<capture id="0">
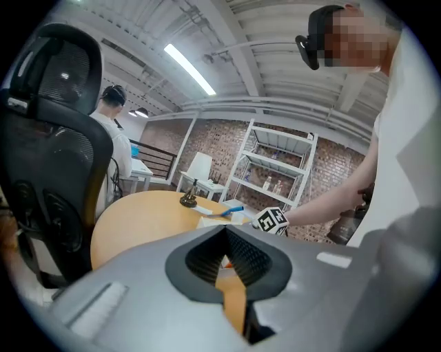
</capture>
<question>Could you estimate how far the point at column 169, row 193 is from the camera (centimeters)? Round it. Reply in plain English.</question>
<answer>61 cm.</answer>
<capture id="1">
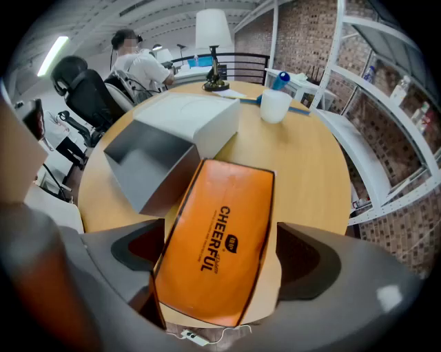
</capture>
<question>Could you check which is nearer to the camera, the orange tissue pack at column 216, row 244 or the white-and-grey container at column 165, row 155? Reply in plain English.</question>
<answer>The orange tissue pack is the nearer one.</answer>
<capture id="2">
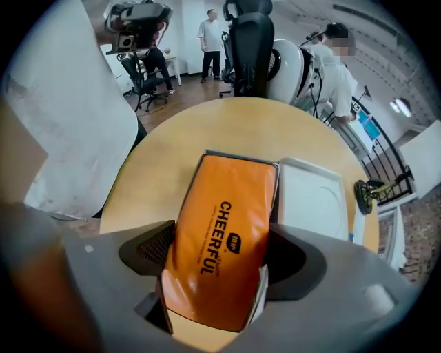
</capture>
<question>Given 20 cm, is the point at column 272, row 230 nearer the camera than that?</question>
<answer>yes</answer>
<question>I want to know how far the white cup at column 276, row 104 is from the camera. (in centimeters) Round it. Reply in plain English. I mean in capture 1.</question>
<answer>It's roughly 23 cm from the lens.</answer>
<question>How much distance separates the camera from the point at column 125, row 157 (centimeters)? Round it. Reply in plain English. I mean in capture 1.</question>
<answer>The camera is 23 cm from the point at column 125, row 157.</answer>
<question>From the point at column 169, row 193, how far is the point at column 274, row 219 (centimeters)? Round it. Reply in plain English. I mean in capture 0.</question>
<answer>Looks like 60 cm.</answer>
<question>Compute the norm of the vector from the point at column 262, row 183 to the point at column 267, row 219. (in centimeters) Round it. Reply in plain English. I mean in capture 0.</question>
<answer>Roughly 192 cm.</answer>
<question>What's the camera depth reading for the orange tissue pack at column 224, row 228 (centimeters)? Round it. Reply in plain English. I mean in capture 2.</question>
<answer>9 cm, roughly.</answer>
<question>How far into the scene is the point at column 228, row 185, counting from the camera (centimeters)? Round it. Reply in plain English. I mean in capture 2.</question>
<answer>10 cm or so.</answer>
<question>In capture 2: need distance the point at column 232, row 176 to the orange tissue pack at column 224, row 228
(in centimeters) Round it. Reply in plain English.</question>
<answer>It's about 5 cm.</answer>
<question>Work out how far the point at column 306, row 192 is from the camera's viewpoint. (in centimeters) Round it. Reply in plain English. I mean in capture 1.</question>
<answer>The depth is 18 cm.</answer>
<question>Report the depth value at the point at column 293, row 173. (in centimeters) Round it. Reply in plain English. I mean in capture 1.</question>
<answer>About 20 cm from the camera.</answer>
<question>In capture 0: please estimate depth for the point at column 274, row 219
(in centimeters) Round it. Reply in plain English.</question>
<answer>The point at column 274, row 219 sits about 24 cm away.</answer>
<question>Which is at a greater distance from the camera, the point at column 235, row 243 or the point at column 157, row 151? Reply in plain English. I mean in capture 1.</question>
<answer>Looks like the point at column 157, row 151.</answer>
